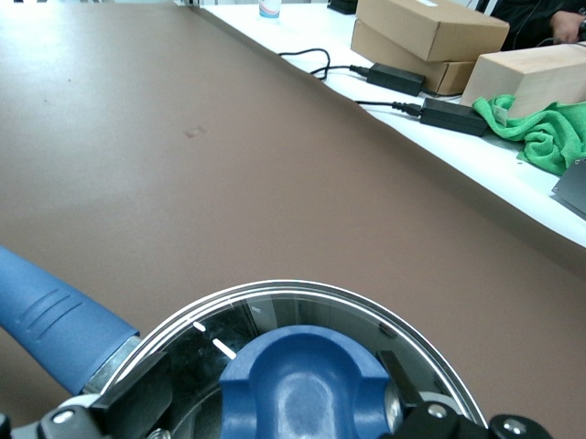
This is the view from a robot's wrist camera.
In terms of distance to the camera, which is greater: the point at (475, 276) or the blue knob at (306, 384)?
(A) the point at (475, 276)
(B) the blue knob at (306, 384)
A
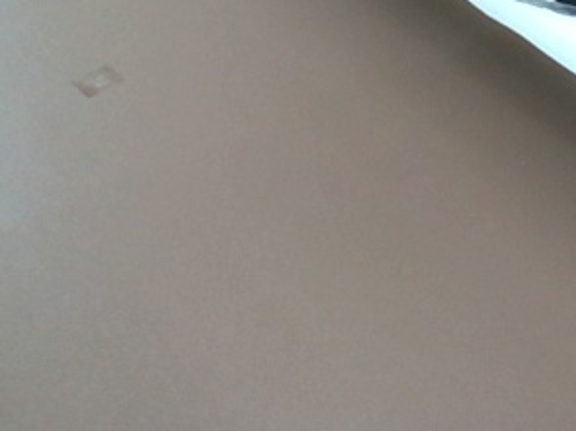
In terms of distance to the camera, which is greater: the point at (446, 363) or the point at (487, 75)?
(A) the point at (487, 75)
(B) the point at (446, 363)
A
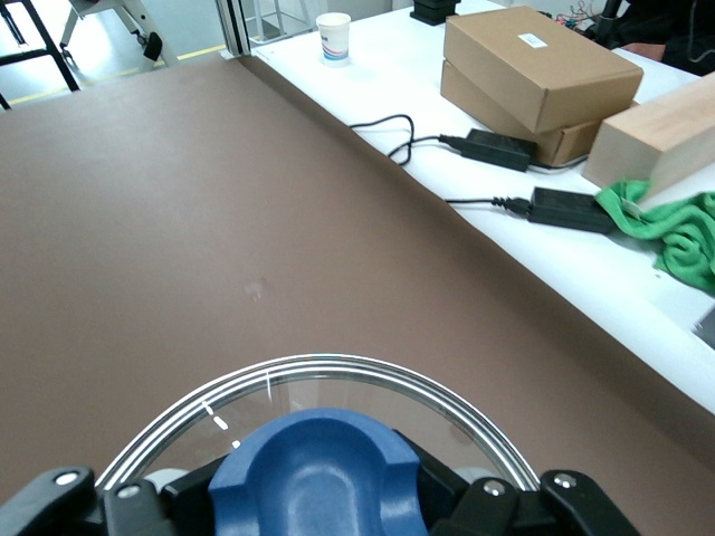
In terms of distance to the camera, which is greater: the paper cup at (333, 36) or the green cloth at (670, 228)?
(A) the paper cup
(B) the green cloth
A
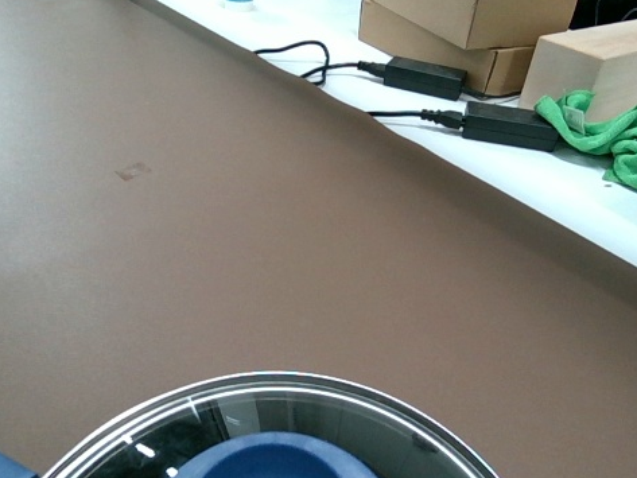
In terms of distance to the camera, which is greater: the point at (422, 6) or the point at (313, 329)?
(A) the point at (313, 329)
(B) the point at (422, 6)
B
